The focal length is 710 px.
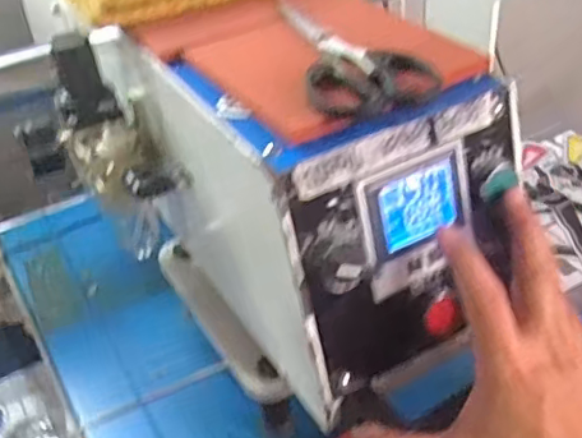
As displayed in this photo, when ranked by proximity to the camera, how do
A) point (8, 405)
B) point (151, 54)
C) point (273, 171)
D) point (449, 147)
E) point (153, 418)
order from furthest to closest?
point (8, 405), point (153, 418), point (151, 54), point (449, 147), point (273, 171)

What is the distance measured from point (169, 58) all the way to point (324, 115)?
0.137 m

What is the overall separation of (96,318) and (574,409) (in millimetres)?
435

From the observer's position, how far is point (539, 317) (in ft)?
1.208

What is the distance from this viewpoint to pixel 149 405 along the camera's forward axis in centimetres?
55.3

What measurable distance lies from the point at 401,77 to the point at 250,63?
0.098 metres

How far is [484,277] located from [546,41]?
160.9cm

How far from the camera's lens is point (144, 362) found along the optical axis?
592mm

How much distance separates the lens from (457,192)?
1.304 ft

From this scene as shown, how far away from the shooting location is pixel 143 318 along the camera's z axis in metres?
0.633

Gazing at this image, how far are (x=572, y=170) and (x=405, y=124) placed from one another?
27.25 inches

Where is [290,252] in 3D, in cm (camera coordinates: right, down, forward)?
(0.0, 1.7, 35.5)

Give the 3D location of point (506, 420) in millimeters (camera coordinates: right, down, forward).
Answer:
(107, 100, 349)

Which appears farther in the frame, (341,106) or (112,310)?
(112,310)

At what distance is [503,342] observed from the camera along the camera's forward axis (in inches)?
14.01

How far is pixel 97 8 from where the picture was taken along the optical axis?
469 millimetres

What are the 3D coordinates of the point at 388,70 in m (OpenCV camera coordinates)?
(0.052, -0.079, 0.377)

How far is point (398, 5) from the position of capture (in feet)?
3.750

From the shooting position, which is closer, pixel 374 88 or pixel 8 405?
pixel 374 88

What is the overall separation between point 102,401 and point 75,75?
25.3cm

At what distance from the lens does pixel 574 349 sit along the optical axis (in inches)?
14.94

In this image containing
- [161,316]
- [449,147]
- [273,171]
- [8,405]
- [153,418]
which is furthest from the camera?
[8,405]
